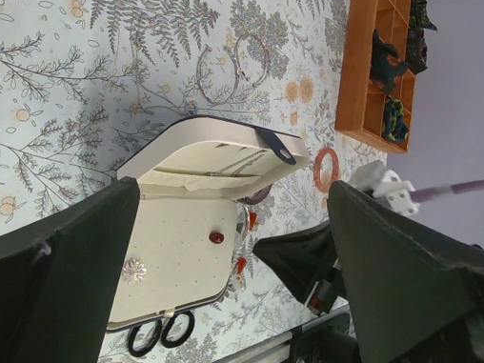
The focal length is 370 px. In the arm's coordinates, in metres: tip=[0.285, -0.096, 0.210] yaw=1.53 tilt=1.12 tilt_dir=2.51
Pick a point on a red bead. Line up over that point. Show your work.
Red bead: at (217, 238)
Where the gripper would land: (32, 158)
Gap right in the picture ≈ 0.163 m
Gap up in the picture ≈ -0.089 m
Picture right, in the arm's axes = (cos(yaw), sin(yaw)) = (cos(1.53), sin(1.53)) = (0.041, 0.999)
Picture up, in the arm's axes = (-sin(yaw), cos(yaw)) = (-0.999, 0.041)
Move = gap right × picture right + gap up × picture up = 0.163 × (0.041, 0.999) + (-0.089) × (-0.999, 0.041) = (0.096, 0.159) m
Target = tip + move = (0.285, -0.096) + (0.096, 0.159) = (0.381, 0.063) m
Length of the move = √(0.096² + 0.159²) = 0.186 m
Lined up already (within 0.02 m)? 0.186 ≥ 0.02, so no
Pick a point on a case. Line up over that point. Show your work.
Case: at (209, 162)
Where the gripper would land: (32, 158)
Gap right in the picture ≈ 0.110 m
Gap up in the picture ≈ -0.006 m
Picture right, in the arm's axes = (cos(yaw), sin(yaw)) = (cos(1.53), sin(1.53)) = (0.041, 0.999)
Picture up, in the arm's axes = (-sin(yaw), cos(yaw)) = (-0.999, 0.041)
Move = gap right × picture right + gap up × picture up = 0.110 × (0.041, 0.999) + (-0.006) × (-0.999, 0.041) = (0.011, 0.110) m
Target = tip + move = (0.285, -0.096) + (0.011, 0.110) = (0.296, 0.014) m
Length of the move = √(0.011² + 0.110²) = 0.111 m
Lined up already (within 0.02 m)? 0.111 ≥ 0.02, so no
